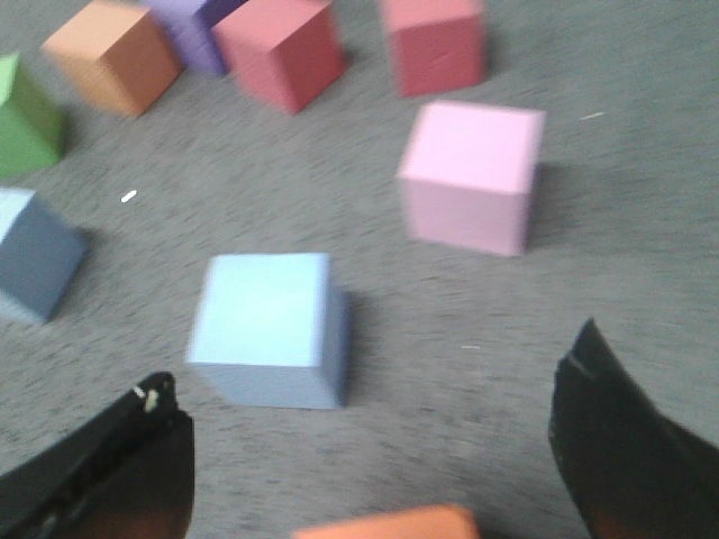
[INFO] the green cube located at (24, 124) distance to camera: 0.401 meters
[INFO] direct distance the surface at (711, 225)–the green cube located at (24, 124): 0.457 meters
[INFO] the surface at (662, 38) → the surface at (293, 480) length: 0.402 meters
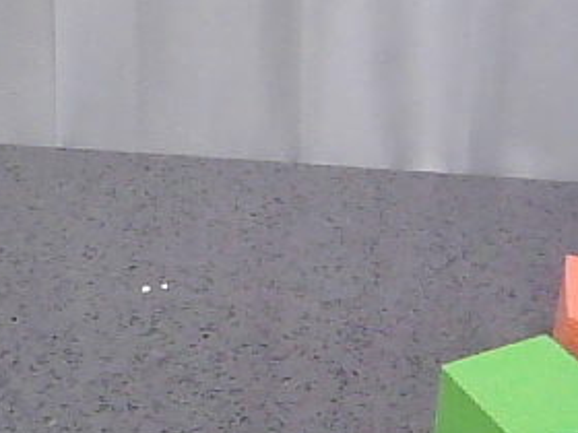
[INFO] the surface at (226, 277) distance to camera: 0.635 meters
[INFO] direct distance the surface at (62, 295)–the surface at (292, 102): 0.239 meters
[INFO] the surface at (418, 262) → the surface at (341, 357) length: 0.113 meters
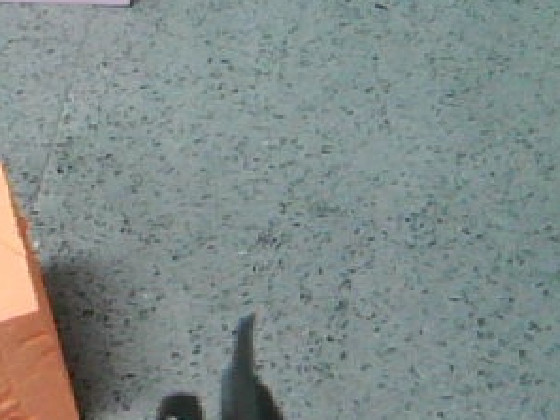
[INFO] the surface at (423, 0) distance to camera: 0.396 meters
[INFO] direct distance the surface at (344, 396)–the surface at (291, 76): 0.143 meters
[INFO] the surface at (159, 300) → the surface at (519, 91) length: 0.160 meters
